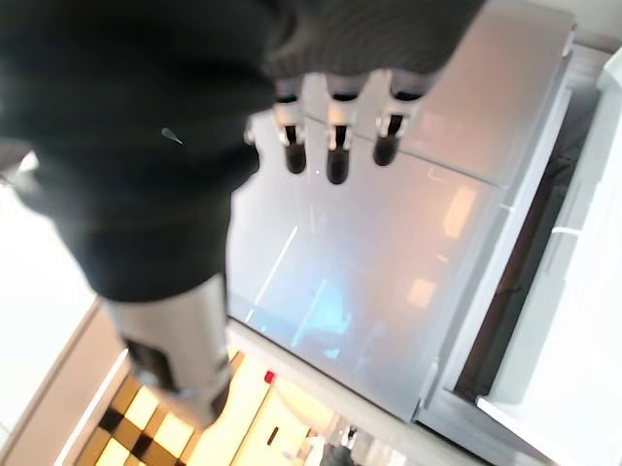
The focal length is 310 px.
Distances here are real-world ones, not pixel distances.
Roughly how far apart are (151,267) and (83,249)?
14mm

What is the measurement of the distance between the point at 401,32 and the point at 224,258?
0.067 metres

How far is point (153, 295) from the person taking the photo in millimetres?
79

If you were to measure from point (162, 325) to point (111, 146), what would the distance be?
48mm

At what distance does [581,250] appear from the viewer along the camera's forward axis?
0.411m

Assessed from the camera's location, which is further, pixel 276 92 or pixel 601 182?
pixel 601 182

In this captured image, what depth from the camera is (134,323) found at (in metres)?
0.081

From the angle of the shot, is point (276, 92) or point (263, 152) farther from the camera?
point (263, 152)

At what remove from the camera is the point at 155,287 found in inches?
3.02

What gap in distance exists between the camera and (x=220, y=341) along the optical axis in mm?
97

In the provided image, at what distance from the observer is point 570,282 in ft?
1.330

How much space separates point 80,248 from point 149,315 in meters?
0.023

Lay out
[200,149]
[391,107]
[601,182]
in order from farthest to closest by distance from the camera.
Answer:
[601,182] → [391,107] → [200,149]

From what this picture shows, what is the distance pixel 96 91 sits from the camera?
47mm

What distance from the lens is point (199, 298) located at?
3.22 inches

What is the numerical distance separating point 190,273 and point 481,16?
679mm

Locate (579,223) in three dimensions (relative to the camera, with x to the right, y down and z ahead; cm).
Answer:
(39.2, -3.2, 42.8)

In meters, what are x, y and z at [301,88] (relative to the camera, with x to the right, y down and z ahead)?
(0.002, -0.067, 0.130)

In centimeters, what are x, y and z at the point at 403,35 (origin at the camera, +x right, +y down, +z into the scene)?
(2.3, -4.6, 6.7)

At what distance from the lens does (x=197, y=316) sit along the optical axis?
85 millimetres

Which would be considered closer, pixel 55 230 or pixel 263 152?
pixel 55 230

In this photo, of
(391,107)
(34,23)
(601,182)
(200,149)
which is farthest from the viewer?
(601,182)

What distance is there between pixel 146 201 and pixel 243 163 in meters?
0.021
